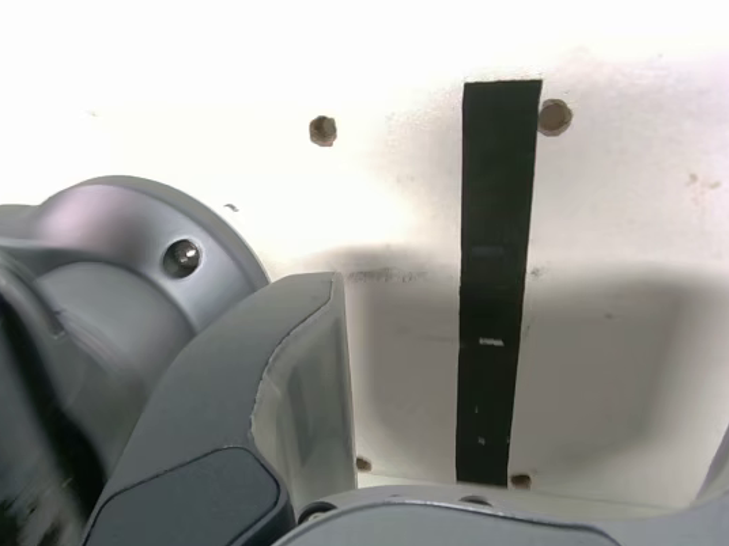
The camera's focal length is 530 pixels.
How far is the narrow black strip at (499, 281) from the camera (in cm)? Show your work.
Physical span ≈ 2.0 cm
Edge pixels: (460, 278), (524, 284)
Span in the image = √((524 − 460)² + (284 − 278)²) = 64 px
Distance = focal length × physical span / span in the image = 530 × 2.0 / 64 = 16.6 cm
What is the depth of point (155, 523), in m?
0.066
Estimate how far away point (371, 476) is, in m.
0.225
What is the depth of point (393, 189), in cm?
16.1
